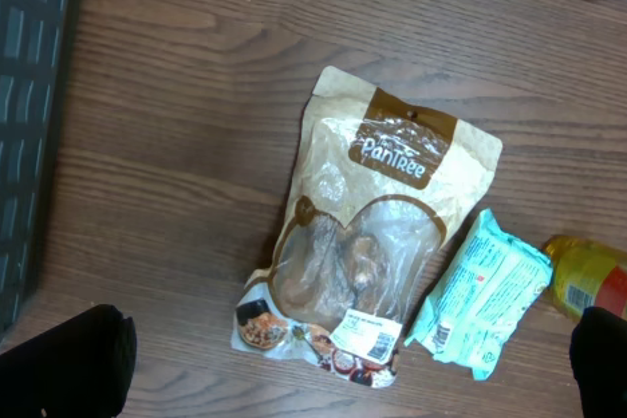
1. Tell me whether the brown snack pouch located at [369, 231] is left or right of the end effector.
right
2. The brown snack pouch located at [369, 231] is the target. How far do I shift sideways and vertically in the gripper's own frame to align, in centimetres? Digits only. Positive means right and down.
[2.3, 11.1]
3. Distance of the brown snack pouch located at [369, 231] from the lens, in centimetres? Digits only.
33.4
